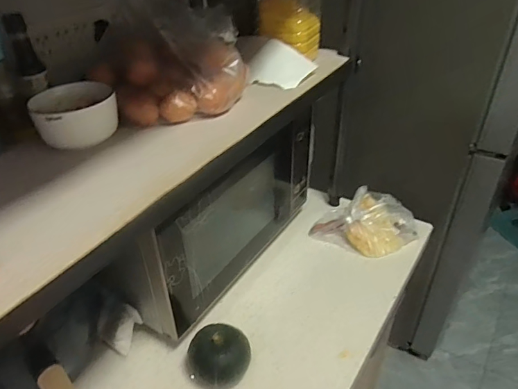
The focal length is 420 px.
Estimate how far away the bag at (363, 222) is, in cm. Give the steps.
Endpoints: (309, 235), (416, 222)
True size: about 22.2 cm
Size in the image = sqrt((416 - 309)^2 + (235 - 222)^2) = 108 px
Distance from the camera = focal length * true size / size in the image = 420 * 22.2 / 108 = 86.3 cm
